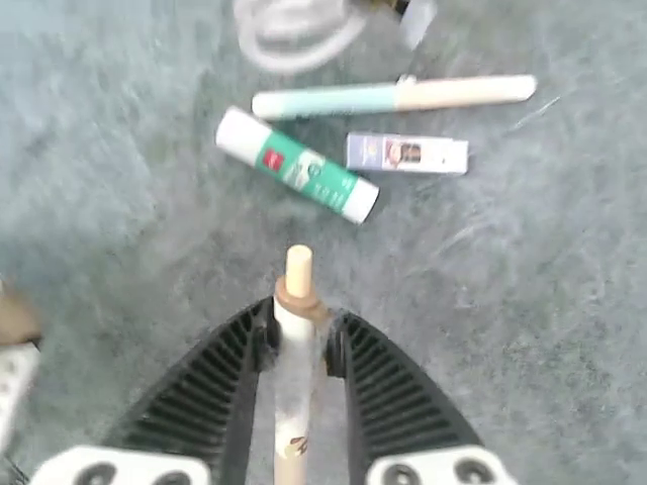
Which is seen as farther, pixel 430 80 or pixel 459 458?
pixel 430 80

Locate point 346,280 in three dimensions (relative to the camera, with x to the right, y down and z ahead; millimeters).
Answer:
(7, 19, 238)

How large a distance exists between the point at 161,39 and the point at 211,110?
0.140 feet

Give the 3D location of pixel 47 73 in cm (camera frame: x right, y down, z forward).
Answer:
(-14.3, -8.5, 22.8)

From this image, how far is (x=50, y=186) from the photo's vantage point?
23.0 centimetres

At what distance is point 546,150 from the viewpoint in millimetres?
241

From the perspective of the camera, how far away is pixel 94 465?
72mm

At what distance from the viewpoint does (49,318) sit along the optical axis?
23.2 centimetres

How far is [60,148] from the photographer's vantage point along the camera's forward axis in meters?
0.230

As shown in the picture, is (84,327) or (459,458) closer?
(459,458)

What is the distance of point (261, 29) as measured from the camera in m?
0.232

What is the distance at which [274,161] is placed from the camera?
218mm

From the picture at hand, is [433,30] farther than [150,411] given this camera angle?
Yes

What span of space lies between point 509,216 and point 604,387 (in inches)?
4.16

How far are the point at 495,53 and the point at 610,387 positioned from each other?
0.188 m

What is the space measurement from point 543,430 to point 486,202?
12.5 centimetres

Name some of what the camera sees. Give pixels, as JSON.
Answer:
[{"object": "slim pen", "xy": [298, 273]}]

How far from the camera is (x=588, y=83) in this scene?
0.242 meters
